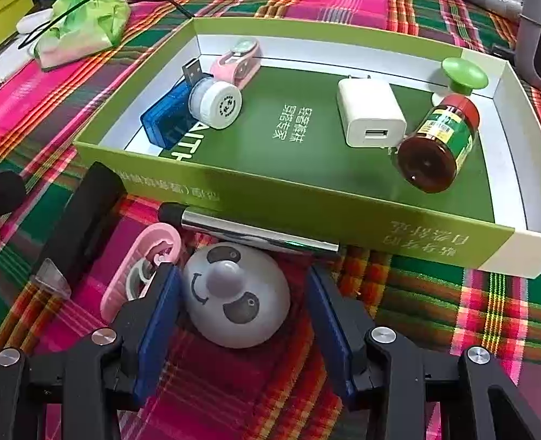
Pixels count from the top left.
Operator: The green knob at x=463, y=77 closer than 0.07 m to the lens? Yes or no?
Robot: No.
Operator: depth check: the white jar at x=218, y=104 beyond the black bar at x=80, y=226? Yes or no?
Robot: Yes.
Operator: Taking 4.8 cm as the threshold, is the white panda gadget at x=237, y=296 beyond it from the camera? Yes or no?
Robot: Yes.
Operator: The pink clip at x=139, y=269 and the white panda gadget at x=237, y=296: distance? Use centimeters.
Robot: 4.4 cm.
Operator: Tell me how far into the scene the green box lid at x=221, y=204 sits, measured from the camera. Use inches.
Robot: 5.7 in.
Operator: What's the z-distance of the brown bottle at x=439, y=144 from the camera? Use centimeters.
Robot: 13.3 cm.
